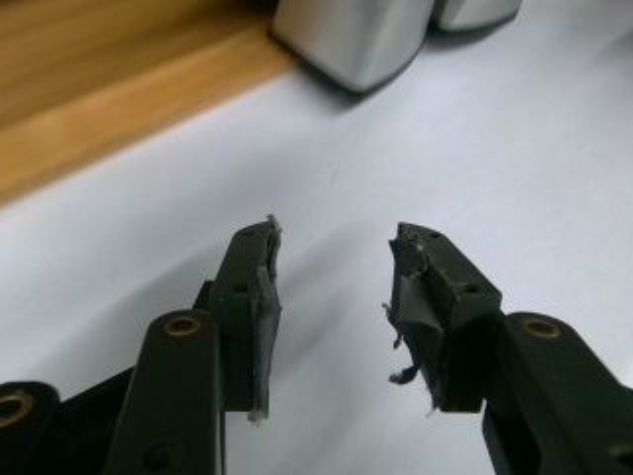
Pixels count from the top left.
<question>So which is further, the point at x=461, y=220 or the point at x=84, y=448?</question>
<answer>point at x=461, y=220</answer>
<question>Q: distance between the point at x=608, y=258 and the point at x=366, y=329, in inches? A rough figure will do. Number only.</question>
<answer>4</answer>
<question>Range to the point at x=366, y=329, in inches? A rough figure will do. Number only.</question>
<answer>6</answer>
